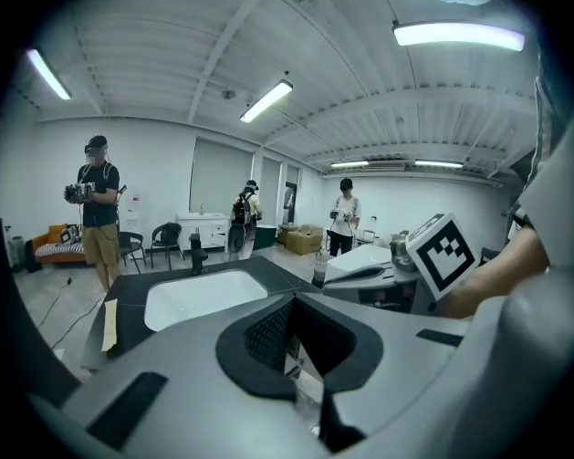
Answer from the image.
Prompt: Which of pixel (267, 210) and pixel (370, 126) is at the front, depth-wise?
[A] pixel (267, 210)
[B] pixel (370, 126)
Response: B

Prompt: what's the real distance pixel (418, 199) to pixel (370, 126)
[A] 630 cm
[B] 293 cm
Response: B

Prompt: Tell me whether pixel (329, 286) is closer to the camera than pixel (418, 199).
[A] No
[B] Yes
Response: B

Prompt: Distance from pixel (329, 286) to pixel (245, 177)?
[A] 220 cm
[B] 670 cm
[C] 384 cm
Response: C

